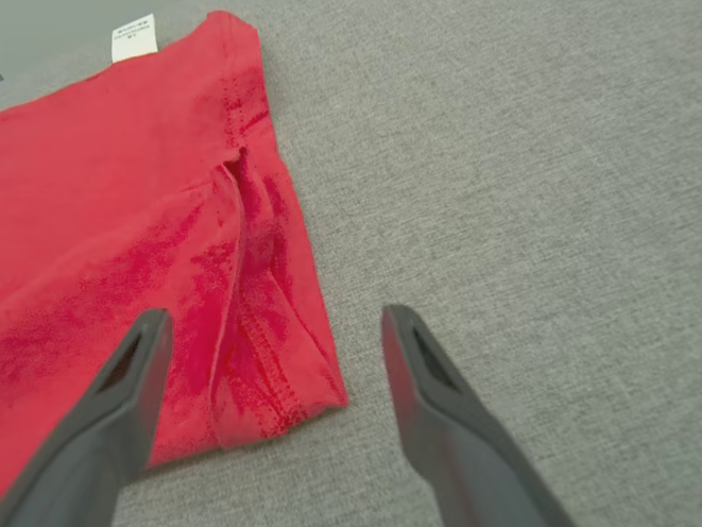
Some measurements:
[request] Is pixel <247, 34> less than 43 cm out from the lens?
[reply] Yes
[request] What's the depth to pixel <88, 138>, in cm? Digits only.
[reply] 23.2
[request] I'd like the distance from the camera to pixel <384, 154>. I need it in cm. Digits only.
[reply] 19.9
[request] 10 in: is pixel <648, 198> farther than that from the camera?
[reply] No
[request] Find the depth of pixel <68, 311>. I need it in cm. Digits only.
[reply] 16.3
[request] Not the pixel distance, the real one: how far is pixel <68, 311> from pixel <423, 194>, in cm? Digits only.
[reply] 12.6
